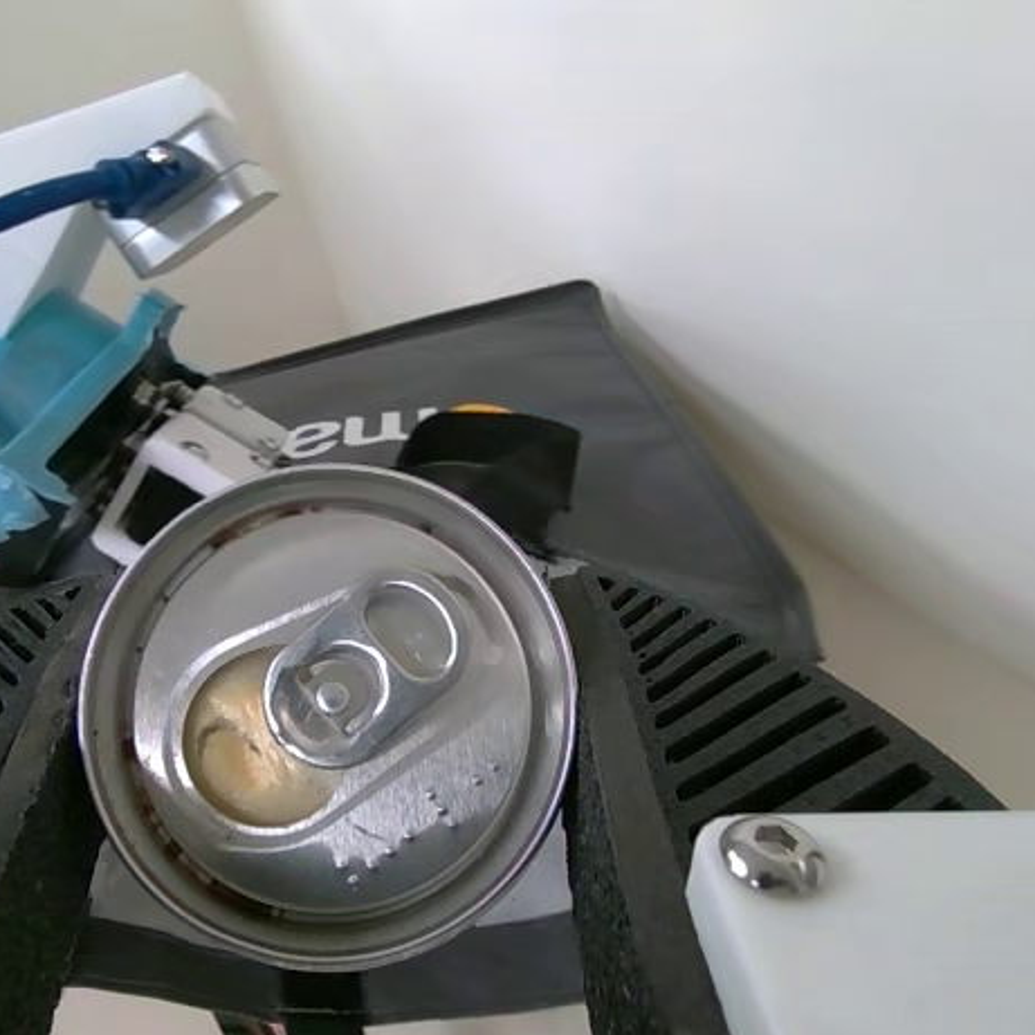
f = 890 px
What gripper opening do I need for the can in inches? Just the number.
2.1

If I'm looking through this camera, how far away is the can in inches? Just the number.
3.8

